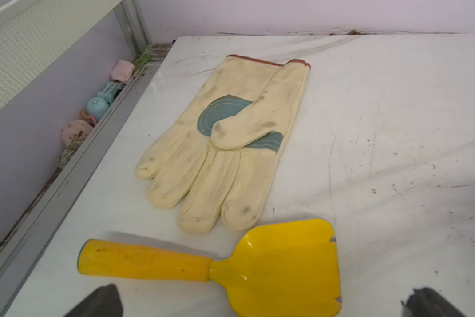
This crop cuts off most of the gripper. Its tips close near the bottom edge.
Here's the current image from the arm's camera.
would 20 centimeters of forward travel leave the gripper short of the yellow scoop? no
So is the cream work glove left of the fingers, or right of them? left
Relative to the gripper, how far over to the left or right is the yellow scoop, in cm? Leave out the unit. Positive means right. 0.7
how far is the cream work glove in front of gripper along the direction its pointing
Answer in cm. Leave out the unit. 21.4
